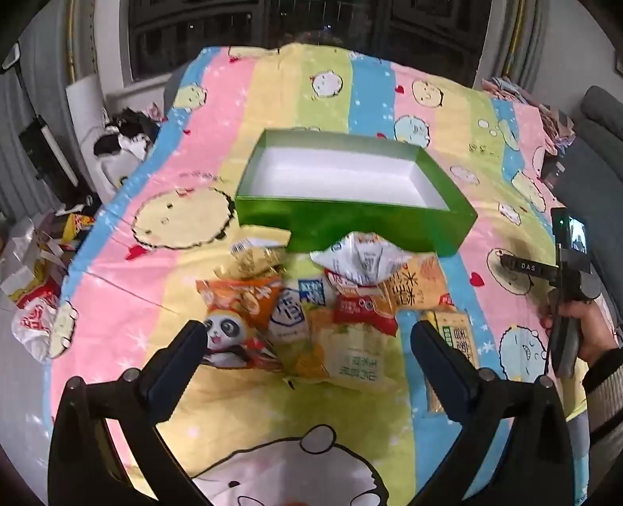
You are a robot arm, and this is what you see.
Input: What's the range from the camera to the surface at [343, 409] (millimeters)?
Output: 166 mm
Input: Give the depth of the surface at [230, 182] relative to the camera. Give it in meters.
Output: 0.359 m
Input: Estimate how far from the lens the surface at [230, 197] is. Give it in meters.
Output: 0.333 m
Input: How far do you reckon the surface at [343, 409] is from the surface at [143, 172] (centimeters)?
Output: 46.6 cm
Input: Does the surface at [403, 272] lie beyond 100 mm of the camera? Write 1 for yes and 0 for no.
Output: 1
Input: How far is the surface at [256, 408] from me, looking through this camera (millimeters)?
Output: 161 mm
